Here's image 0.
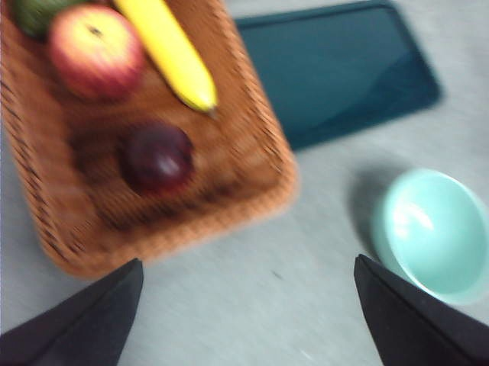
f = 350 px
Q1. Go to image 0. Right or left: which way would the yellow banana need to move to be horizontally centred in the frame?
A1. right

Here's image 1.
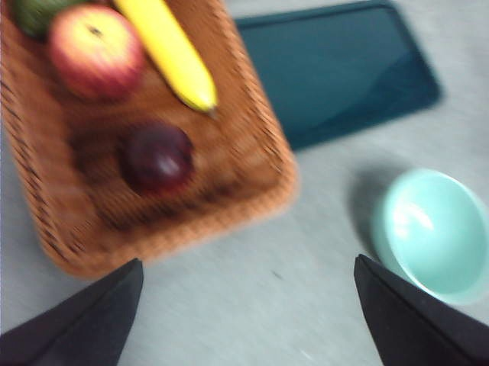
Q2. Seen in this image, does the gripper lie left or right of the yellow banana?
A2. right

